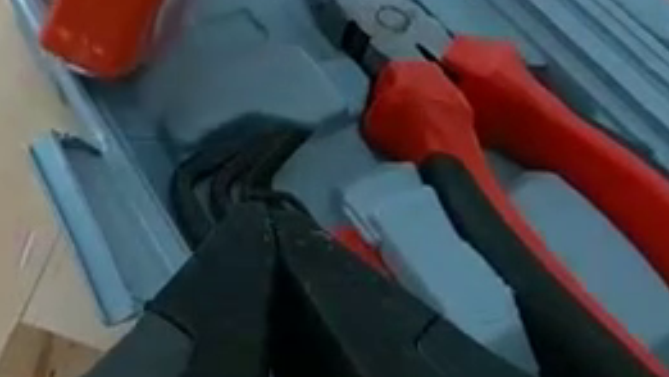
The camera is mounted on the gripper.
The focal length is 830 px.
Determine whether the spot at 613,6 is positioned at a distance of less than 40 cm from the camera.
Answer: Yes.
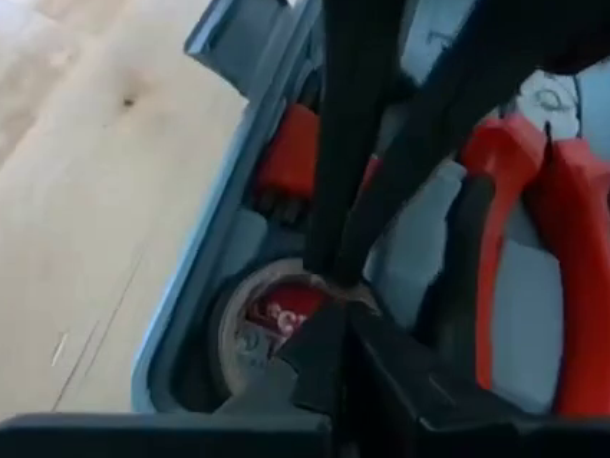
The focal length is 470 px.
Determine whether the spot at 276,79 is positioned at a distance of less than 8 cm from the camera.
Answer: No.
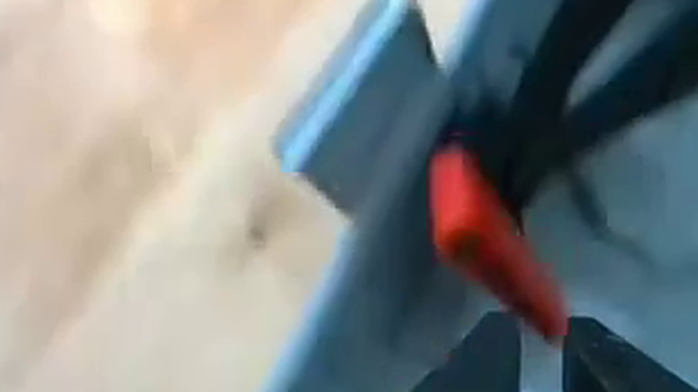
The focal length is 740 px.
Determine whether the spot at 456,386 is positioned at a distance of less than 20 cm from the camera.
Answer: Yes.
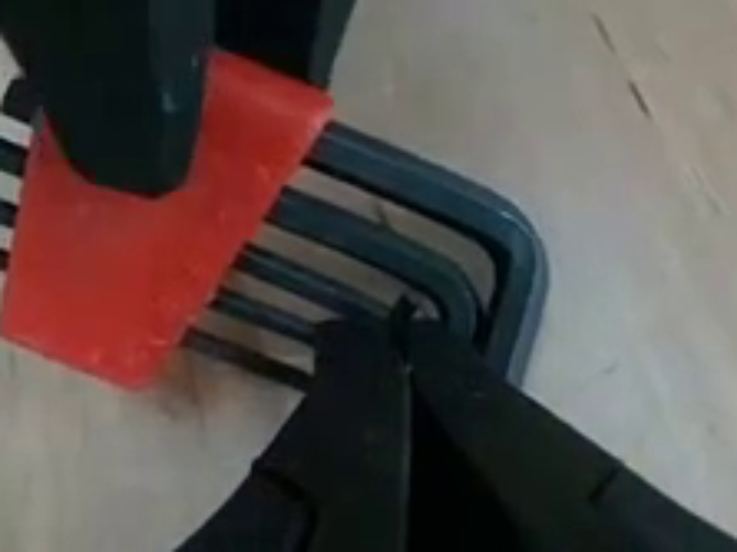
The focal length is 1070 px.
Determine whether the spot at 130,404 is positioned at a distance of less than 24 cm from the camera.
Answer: Yes.
